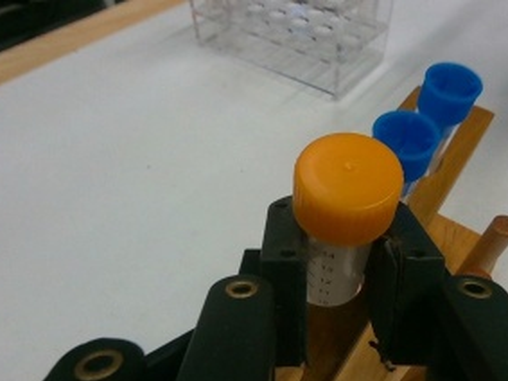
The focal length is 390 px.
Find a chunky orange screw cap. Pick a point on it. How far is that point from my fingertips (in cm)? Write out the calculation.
Where the fingertips would meet: at (333, 238), depth: about 11.2 cm
Chunky orange screw cap: at (349, 175), depth: about 6.9 cm
Ahead = object depth - fingertip depth = 6.9 - 11.2 = -4.3 cm
Right of the fingertips: about -0.1 cm
Down from the fingertips: about -1.4 cm
Total distance = sqrt(ahead^2 + right^2 + down^2) = sqrt((-4.3)^2 + (-0.1)^2 + (-1.4)^2) = 4.5 cm
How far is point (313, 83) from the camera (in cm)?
31.7
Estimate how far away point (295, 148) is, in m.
0.274
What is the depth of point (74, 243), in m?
0.222
